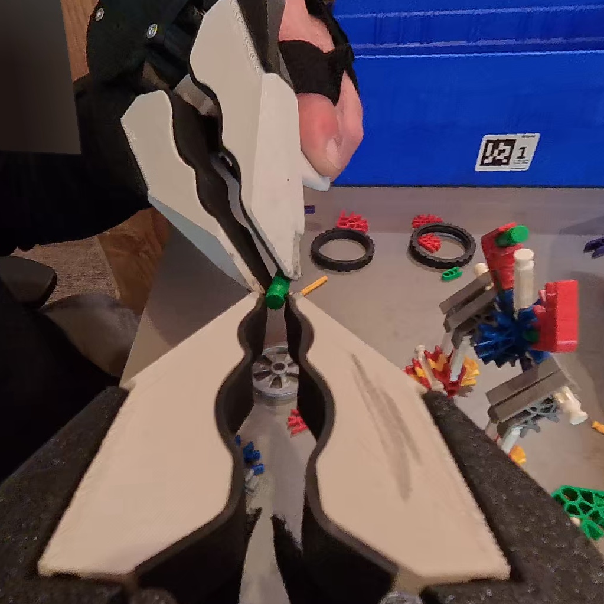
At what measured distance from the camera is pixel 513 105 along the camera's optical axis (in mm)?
361

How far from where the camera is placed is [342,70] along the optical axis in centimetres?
19.3

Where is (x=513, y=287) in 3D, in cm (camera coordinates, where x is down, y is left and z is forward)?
(-0.3, -7.7, 18.2)

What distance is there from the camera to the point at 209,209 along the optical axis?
0.536ft

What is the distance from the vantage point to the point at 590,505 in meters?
0.204

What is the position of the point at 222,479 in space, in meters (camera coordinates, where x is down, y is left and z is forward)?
(0.029, 0.013, 0.073)

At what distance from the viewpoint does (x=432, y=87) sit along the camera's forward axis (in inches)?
14.03

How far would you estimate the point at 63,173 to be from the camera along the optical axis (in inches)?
13.82

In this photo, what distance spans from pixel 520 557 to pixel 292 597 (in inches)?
5.96

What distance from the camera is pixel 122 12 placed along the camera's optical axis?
0.201m

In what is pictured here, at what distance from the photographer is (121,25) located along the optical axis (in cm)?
20.0

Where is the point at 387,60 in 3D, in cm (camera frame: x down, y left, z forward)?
(-15.9, -5.6, 34.3)

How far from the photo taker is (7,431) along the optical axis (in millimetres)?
271
